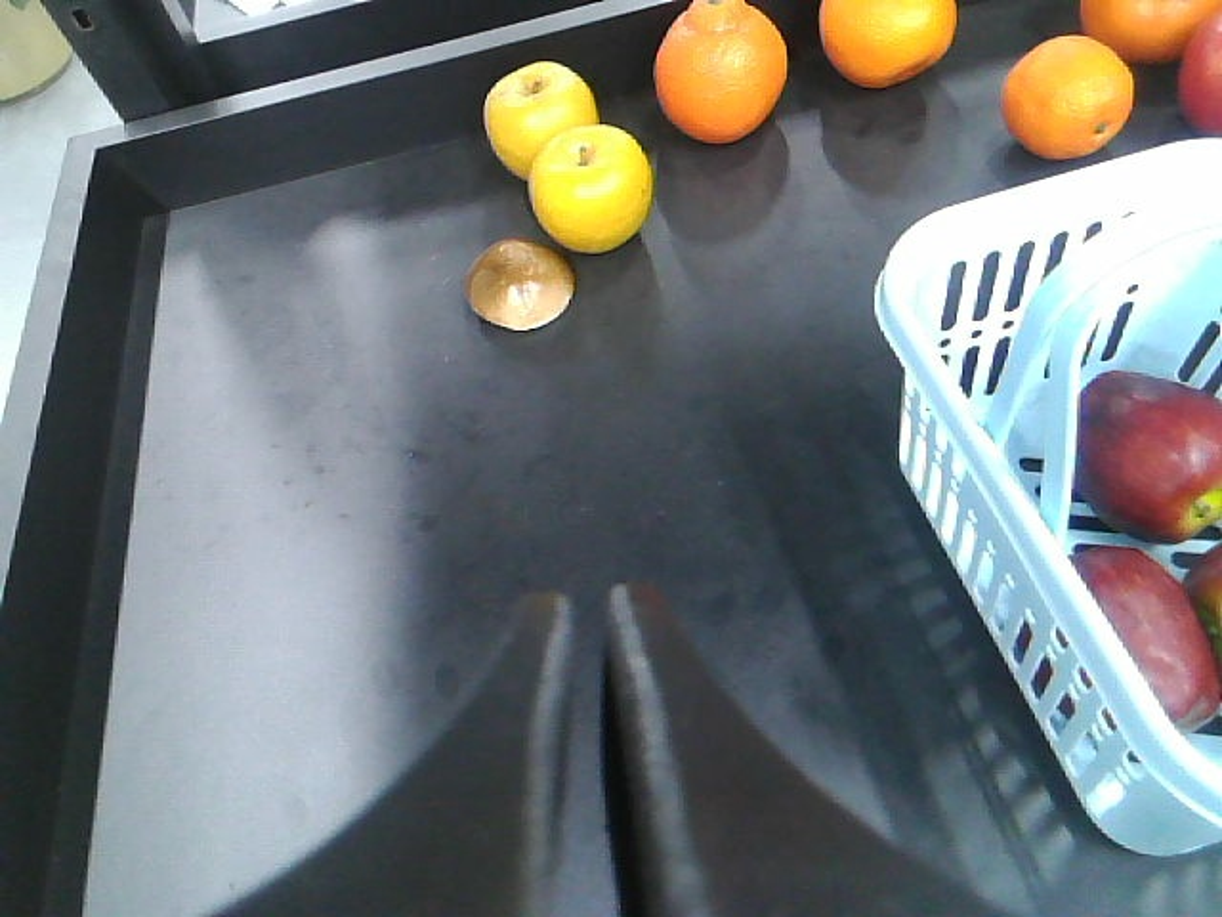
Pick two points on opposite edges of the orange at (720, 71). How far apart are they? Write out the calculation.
Real size ≈ 9.1 cm
Endpoints: (655, 71), (787, 71)
Size in the image = 787 - 655 = 132 px
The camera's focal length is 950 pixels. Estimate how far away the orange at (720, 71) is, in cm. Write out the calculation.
Distance from the camera = focal length × real size / size in the image = 950 × 9.1 / 132 = 65.5 cm
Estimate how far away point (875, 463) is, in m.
0.521
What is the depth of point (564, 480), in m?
0.544
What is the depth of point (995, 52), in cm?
70.4
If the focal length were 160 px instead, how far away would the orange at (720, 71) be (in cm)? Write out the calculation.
Distance from the camera = focal length × real size / size in the image = 160 × 9.1 / 132 = 11.0 cm
